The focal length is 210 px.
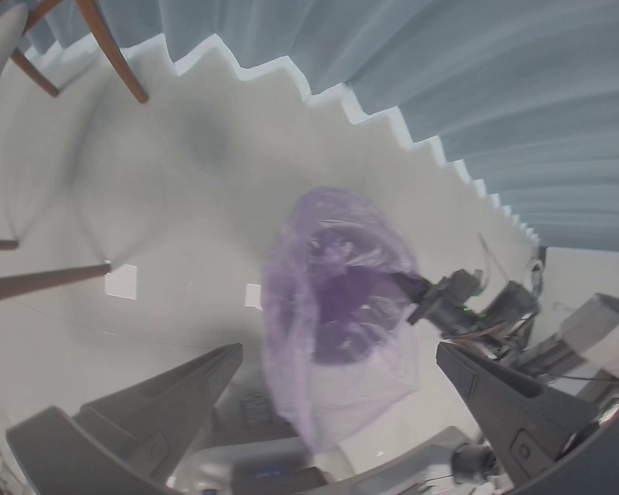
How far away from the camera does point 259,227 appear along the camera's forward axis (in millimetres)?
520

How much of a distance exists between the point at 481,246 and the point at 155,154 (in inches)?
54.85

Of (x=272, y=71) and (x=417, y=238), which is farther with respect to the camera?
(x=417, y=238)

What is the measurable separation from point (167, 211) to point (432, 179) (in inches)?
35.04

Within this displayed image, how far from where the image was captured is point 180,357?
18.36 inches

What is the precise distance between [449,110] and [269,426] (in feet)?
3.149

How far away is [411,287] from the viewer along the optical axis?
0.280 m

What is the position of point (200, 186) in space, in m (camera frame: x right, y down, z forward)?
(-0.263, -0.143, 0.463)

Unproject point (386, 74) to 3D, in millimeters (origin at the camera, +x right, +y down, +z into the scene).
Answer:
(179, -431, 396)

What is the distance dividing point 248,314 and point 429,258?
67.6 centimetres

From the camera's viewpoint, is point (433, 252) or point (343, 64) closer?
point (343, 64)

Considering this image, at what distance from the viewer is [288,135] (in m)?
0.523

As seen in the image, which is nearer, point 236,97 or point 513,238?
point 236,97

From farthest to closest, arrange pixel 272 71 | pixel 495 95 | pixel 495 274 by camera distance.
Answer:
pixel 495 274 → pixel 272 71 → pixel 495 95

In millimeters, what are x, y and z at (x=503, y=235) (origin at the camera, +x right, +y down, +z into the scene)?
(1239, -76, 993)

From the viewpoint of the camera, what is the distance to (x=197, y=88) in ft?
1.399

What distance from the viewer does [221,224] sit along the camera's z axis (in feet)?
1.600

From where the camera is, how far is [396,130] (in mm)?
644

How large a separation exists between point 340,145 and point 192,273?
532 mm

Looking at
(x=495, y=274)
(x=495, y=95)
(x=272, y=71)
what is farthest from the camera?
(x=495, y=274)

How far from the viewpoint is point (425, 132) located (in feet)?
1.822

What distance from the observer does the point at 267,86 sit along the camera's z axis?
1.594ft

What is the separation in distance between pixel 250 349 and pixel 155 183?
18.99 inches
